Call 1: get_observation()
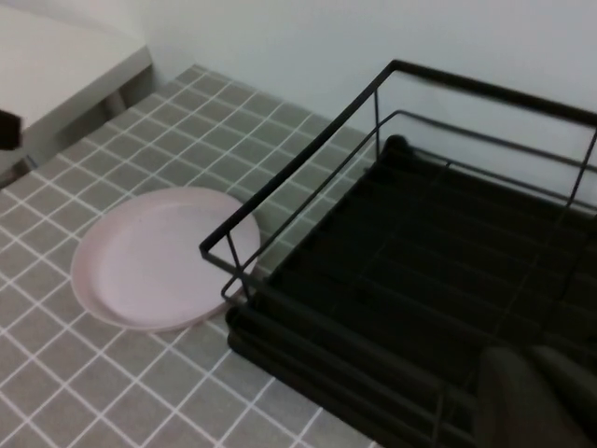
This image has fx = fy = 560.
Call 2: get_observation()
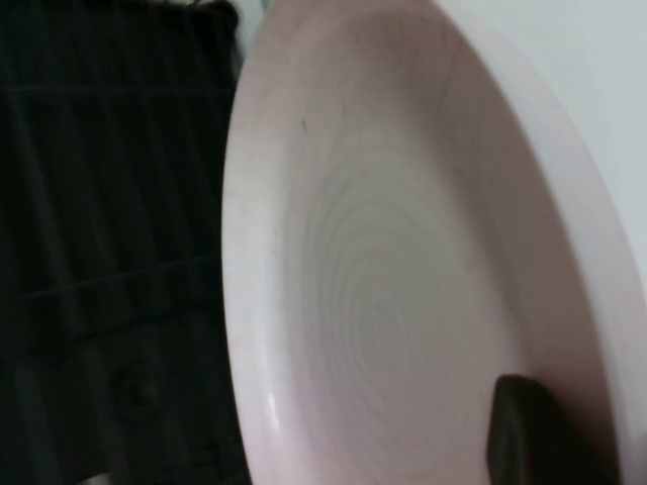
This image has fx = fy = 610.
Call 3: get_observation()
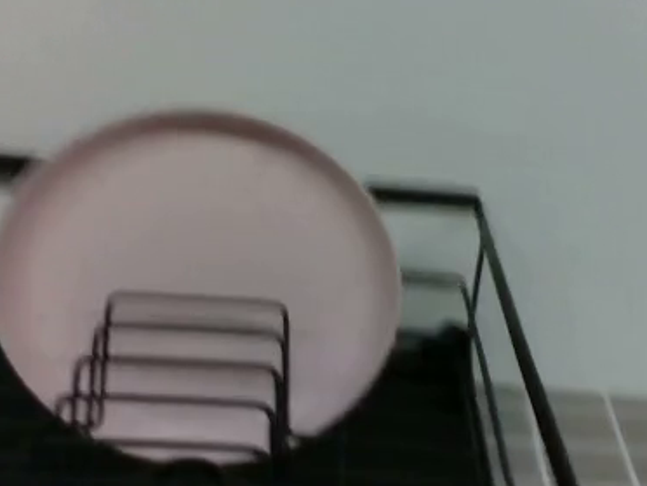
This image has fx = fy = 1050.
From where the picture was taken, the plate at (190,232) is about 485 millimeters away.
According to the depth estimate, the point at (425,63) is 534 millimeters from the camera.
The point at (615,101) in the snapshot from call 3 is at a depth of 536 millimeters.
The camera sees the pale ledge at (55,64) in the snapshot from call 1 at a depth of 860 millimeters.
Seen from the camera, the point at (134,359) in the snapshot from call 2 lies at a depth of 400 millimeters.
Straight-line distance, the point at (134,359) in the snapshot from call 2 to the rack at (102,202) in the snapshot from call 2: 105 millimeters.
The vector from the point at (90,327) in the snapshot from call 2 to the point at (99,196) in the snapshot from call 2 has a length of 87 millimeters.
